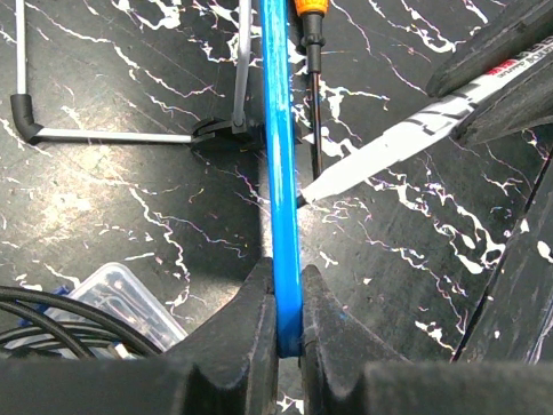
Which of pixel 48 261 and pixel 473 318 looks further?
pixel 473 318

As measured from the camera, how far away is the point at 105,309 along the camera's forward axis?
0.831 feet

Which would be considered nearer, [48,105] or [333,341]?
[333,341]

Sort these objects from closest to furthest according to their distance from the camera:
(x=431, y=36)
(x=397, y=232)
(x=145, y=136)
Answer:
(x=145, y=136)
(x=397, y=232)
(x=431, y=36)

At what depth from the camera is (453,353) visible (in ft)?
1.238

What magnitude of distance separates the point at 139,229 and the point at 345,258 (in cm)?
14.3

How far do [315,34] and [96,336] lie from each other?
0.791 ft

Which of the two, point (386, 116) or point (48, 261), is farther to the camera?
point (386, 116)

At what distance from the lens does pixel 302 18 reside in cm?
35.2

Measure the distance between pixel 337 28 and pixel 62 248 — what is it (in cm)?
24.6

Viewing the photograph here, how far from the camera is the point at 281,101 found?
109 mm

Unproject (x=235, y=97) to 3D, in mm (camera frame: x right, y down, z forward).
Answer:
(-27, -73, 333)

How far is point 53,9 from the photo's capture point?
0.994 ft

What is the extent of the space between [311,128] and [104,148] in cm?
14.0

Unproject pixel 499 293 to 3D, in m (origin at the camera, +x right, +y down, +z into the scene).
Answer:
(0.185, 0.071, 0.400)

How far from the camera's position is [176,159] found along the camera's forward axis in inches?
12.56

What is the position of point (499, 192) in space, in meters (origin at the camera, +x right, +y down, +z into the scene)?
(0.189, -0.013, 0.409)

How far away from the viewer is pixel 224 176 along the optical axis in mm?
329

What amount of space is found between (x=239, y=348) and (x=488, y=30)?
0.347 feet

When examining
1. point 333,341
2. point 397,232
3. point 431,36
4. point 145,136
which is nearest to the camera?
point 333,341

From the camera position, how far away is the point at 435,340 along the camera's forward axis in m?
0.372

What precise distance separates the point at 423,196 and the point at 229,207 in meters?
0.156

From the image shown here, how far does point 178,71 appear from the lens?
1.069 ft
